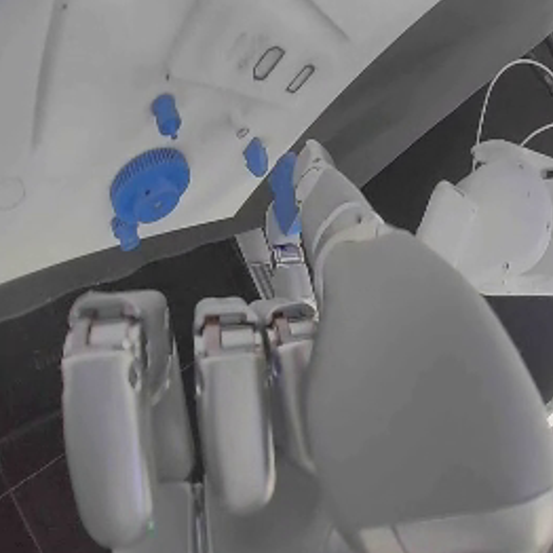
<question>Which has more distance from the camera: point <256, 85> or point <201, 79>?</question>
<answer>point <256, 85></answer>
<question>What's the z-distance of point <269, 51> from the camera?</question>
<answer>6.4 in</answer>
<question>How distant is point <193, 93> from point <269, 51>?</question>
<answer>2.0 in</answer>
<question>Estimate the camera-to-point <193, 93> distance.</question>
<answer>6.5 in</answer>
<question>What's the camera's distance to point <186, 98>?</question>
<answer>6.6 in</answer>
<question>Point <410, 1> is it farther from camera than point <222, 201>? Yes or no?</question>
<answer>no</answer>
